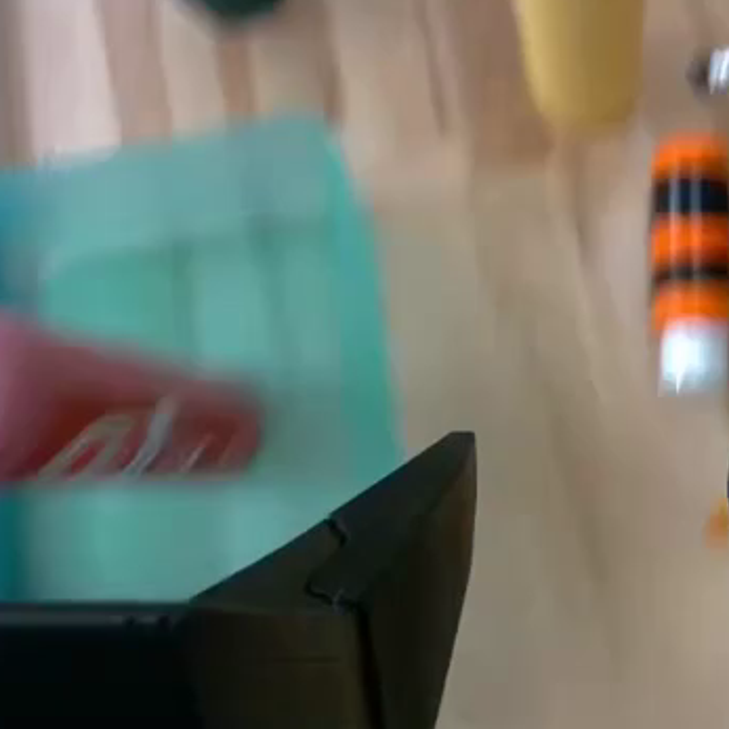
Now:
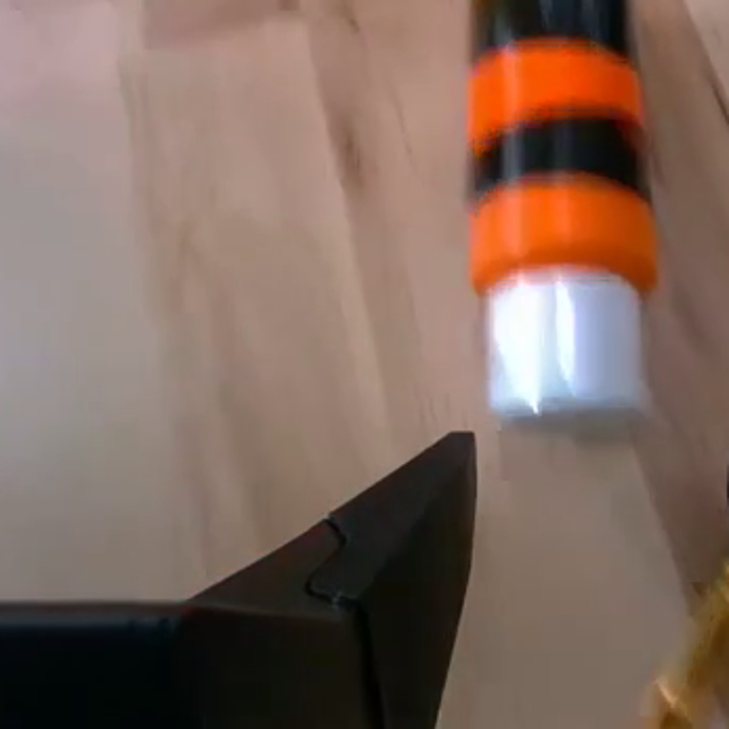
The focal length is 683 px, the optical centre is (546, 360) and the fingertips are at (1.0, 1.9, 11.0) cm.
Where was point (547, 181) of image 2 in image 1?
[689, 281]
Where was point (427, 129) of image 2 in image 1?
[618, 224]
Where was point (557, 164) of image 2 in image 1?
[694, 274]
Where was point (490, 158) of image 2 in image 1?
[663, 268]
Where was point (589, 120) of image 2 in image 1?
[709, 253]
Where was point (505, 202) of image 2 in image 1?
[670, 289]
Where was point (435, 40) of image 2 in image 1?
[622, 172]
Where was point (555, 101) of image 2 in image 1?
[694, 244]
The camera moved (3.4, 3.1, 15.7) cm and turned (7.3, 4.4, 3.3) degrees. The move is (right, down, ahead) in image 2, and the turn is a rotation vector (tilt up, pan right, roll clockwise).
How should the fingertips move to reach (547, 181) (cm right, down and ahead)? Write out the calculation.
Match in image 1: (689, 281)
Lens distortion: small
Corrected for the turn = (689, 281) rotated by (-7.3, -4.4, -3.3) degrees = (632, 362)
Shift in y = 362 - 181 = 181 px
Pixels from centre = 362 - 360 = 2 px
Depth = (focal length * move down - pixels from centre * move ahead) / shift = (683 * 3.1 - 2 * 15.7) / 181 = (2117.3 - 31.4) / 181 = 2085.9 / 181 = 11.5 cm
Right of the camera = (x - centre x) * depth / focal length = (547 - 546) * 11.5 / 683 = 0.0 cm
Down from the camera = (y - centre y) * depth / focal length = (181 - 360) * 11.5 / 683 = -3.0 cm
From the fingertips = (right, down, depth) - fingertips = (0.0, -3.0, 11.5) - (1.0, 1.9, 11.0) = (-1.0, -4.9, 0.5) cm
Between the fingers? no
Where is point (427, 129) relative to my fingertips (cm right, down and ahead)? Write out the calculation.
Match in image 1: (618, 224)
Lens distortion: small
Corrected for the turn = (618, 224) rotated by (-7.3, -4.4, -3.3) degrees = (559, 311)
Shift in y = 311 - 129 = 182 px
Pixels from centre = 311 - 360 = -49 px
Depth = (focal length * move down - pixels from centre * move ahead) / shift = (683 * 3.1 - (-49) * 15.7) / 182 = (2117.3 - (-769.3)) / 182 = 2886.6 / 182 = 15.9 cm
Right of the camera = (x - centre x) * depth / focal length = (427 - 546) * 15.9 / 683 = -2.8 cm
Down from the camera = (y - centre y) * depth / focal length = (129 - 360) * 15.9 / 683 = -5.4 cm
From the fingertips = (right, down, depth) - fingertips = (-2.8, -5.4, 15.9) - (1.0, 1.9, 11.0) = (-3.8, -7.3, 4.9) cm
Between the fingers? no
